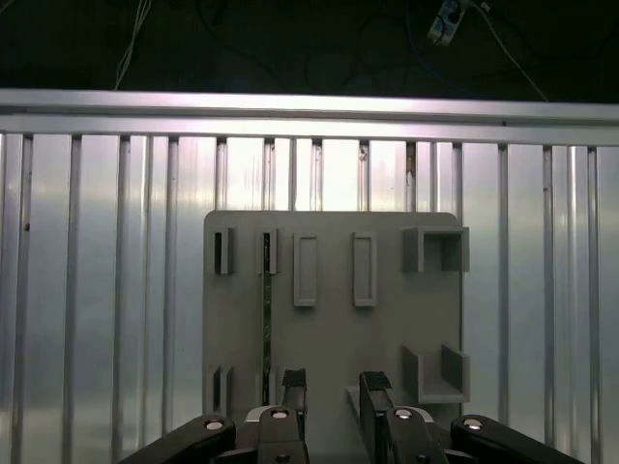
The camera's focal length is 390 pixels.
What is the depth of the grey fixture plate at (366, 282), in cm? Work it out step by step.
True size ≈ 20.6 cm
Edge pixels: (204, 333), (459, 333)
Size in pixels = 459 − 204 = 255 px
Distance = focal length × true size / size in pixels = 390 × 20.6 / 255 = 31.5 cm
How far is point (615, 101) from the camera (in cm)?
119.6
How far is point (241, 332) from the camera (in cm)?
30.5
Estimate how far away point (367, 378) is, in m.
0.148
